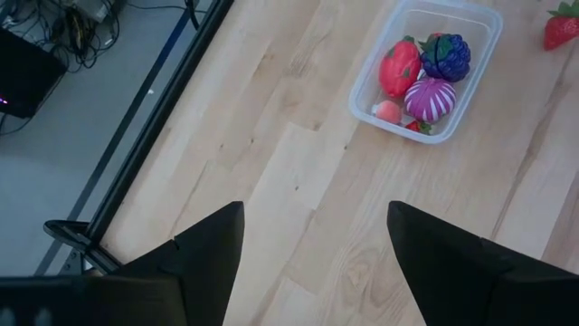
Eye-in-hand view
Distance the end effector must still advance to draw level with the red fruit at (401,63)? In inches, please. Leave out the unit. 10.5
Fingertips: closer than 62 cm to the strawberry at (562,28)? yes
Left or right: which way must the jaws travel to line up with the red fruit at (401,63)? right
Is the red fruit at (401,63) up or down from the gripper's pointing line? up
